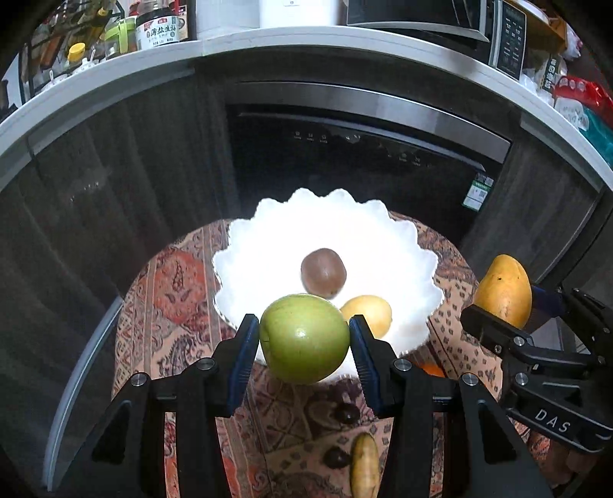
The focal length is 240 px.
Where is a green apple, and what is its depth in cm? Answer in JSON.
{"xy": [303, 331], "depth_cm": 10.0}
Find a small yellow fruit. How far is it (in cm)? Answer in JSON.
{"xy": [375, 308], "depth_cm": 25.0}
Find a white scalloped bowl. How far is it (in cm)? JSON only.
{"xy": [258, 268], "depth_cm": 31.8}
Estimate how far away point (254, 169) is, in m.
0.54
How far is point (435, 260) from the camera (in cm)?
28.1
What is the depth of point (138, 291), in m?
0.31
